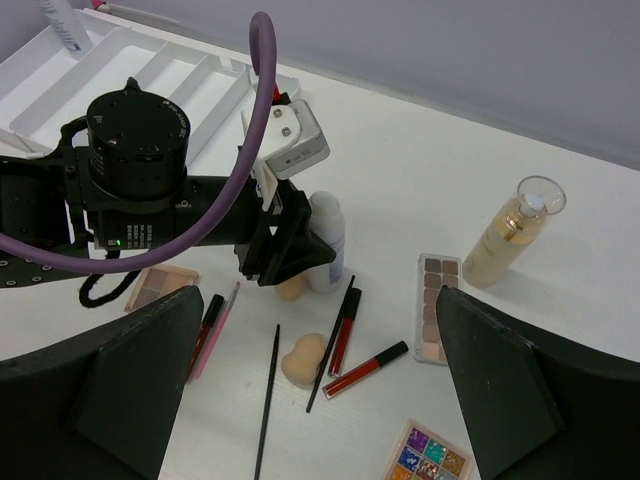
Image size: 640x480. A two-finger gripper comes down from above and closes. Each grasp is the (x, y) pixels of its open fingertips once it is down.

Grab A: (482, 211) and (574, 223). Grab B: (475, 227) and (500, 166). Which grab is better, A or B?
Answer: A

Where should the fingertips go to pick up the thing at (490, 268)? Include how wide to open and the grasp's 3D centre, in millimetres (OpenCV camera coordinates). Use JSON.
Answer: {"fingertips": [[497, 195], [556, 234]], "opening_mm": 61, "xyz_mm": [192, -22, 359]}

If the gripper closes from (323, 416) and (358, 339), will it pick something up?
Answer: No

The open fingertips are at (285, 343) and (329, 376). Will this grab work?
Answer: Yes

